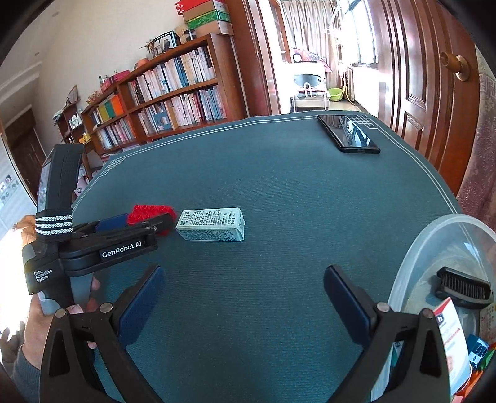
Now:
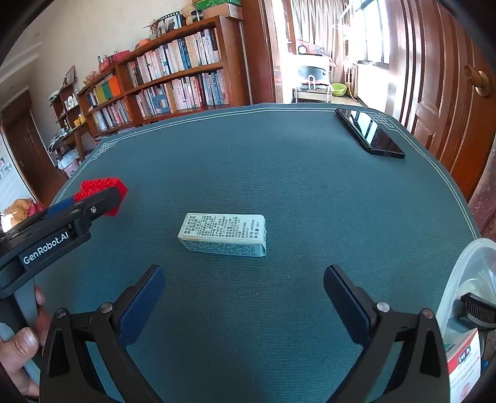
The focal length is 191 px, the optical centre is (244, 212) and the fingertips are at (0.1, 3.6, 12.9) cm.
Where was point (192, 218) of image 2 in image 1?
[186, 214]
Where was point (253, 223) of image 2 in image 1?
[230, 214]
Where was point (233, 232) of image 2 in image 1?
[215, 221]
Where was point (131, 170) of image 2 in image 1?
[138, 183]
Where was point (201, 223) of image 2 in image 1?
[193, 216]
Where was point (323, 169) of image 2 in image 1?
[300, 169]
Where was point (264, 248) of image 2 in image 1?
[240, 233]
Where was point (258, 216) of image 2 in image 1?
[235, 208]
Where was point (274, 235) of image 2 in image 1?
[250, 224]
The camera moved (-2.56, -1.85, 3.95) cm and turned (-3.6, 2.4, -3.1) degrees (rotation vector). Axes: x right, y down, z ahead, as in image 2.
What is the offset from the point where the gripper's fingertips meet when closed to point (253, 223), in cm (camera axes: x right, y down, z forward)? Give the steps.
In image 1: (230, 214)
Lens distortion: small
With the camera's turn undone = (230, 214) rotated by (3.6, -2.4, 3.1) degrees = (222, 201)
Disparity in x = 222 - 253 = -31 px
Pixels from centre = 222 - 244 = -22 px
Depth = (focal length × move right - pixels from centre × move ahead) / disparity = (191 × (-2.56) - (-22) × 3.95) / (-31) = (-488.96 - (-86.9)) / (-31) = -402.06 / (-31) = 13.0 cm
Right of the camera = (x - centre x) × depth / focal length = (253 - 244) × 13.0 / 191 = 0.6 cm
Down from the camera = (y - centre y) × depth / focal length = (223 - 212) × 13.0 / 191 = 0.7 cm
From the fingertips = (right, down, depth) - fingertips = (0.6, 0.7, 13.0) - (0.1, 3.6, 12.9) = (0.5, -2.9, 0.1) cm
If I closed now, would that point be between the fingertips? no
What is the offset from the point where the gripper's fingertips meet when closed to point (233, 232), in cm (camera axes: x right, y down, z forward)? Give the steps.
In image 1: (215, 221)
Lens distortion: small
With the camera's turn undone = (215, 221) rotated by (3.6, -2.4, 3.1) degrees = (207, 207)
Disparity in x = 207 - 233 = -26 px
Pixels from centre = 207 - 244 = -37 px
Depth = (focal length × move right - pixels from centre × move ahead) / disparity = (191 × (-2.56) - (-37) × 3.95) / (-26) = (-488.96 - (-146.15)) / (-26) = -342.81 / (-26) = 13.2 cm
Right of the camera = (x - centre x) × depth / focal length = (233 - 244) × 13.2 / 191 = -0.8 cm
Down from the camera = (y - centre y) × depth / focal length = (232 - 212) × 13.2 / 191 = 1.4 cm
From the fingertips = (right, down, depth) - fingertips = (-0.8, 1.4, 13.2) - (0.1, 3.6, 12.9) = (-0.9, -2.2, 0.3) cm
If I closed now, would that point be between the fingertips? no
